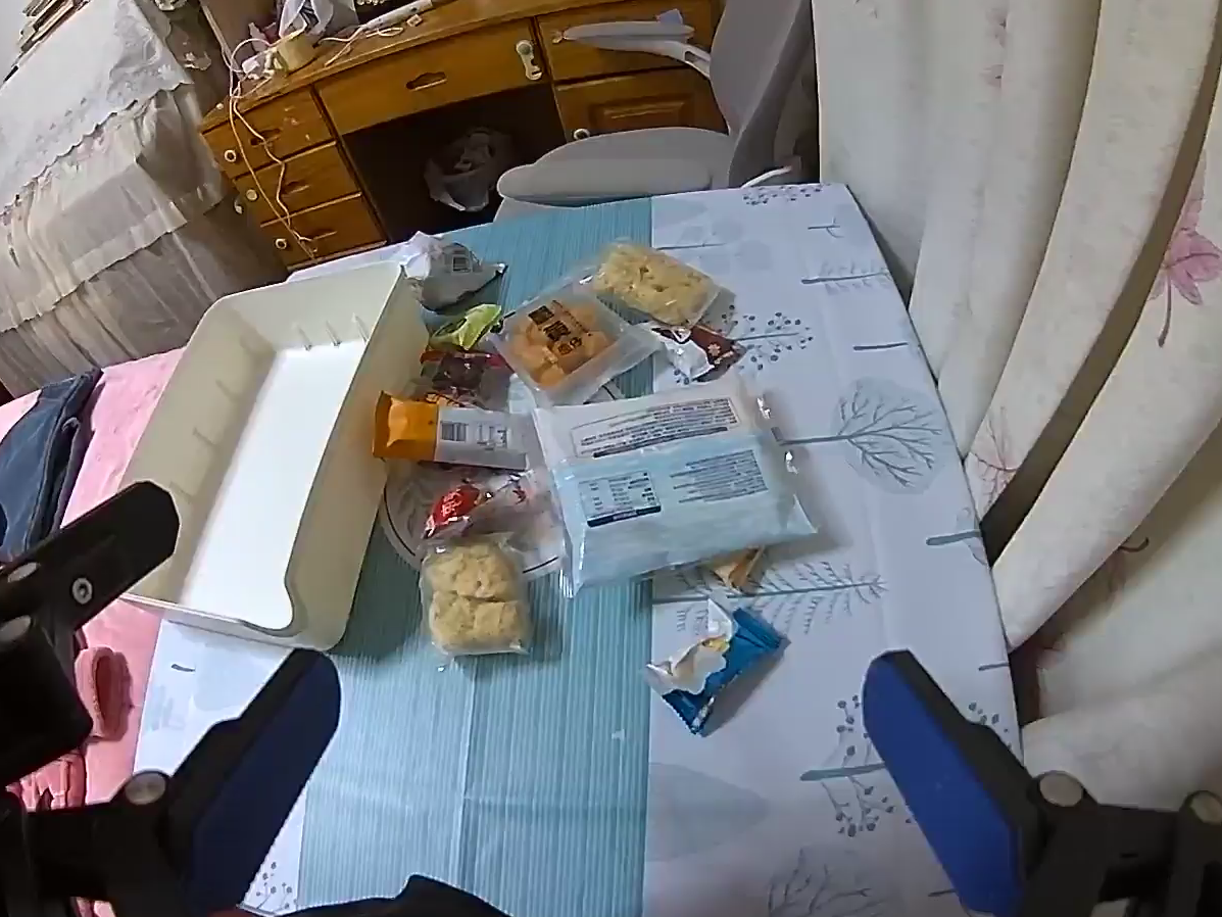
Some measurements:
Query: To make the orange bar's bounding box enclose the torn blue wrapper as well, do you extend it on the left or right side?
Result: right
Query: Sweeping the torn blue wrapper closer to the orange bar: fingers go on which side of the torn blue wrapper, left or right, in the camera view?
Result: right
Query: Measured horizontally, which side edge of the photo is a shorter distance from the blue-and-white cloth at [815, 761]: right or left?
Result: right
